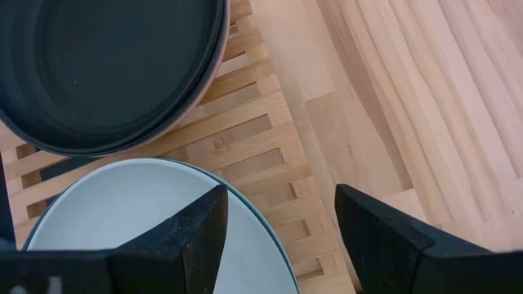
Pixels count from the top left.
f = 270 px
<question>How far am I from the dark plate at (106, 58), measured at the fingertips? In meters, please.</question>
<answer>0.183 meters.</answer>
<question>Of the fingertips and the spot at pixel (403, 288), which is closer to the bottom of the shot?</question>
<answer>The spot at pixel (403, 288) is closer to the bottom edge than the fingertips.</answer>
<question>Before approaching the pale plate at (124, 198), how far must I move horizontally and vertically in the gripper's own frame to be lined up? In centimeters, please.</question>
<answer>The gripper should go 10.1 centimeters to the left and 3.6 centimeters down.</answer>
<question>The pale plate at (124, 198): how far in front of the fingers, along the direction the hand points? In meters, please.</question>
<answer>Around 0.056 meters forward.</answer>
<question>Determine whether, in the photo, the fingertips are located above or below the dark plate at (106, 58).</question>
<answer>In the photo, the fingertips are below the dark plate at (106, 58).</answer>
